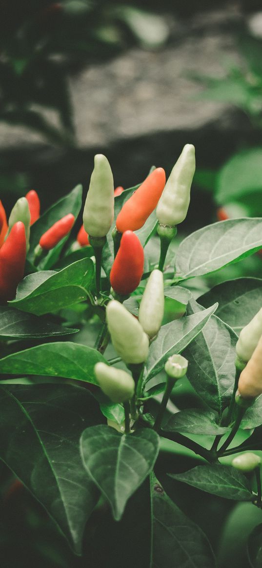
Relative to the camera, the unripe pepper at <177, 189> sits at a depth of 26.1 centimeters.
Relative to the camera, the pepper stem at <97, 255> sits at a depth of 27.1 centimeters.
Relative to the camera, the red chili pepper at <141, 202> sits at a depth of 26.4 centimeters.
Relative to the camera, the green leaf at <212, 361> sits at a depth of 26.5 centimeters.
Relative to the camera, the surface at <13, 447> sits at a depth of 24.4 centimeters.
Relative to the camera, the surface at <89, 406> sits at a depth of 25.8 centimeters.
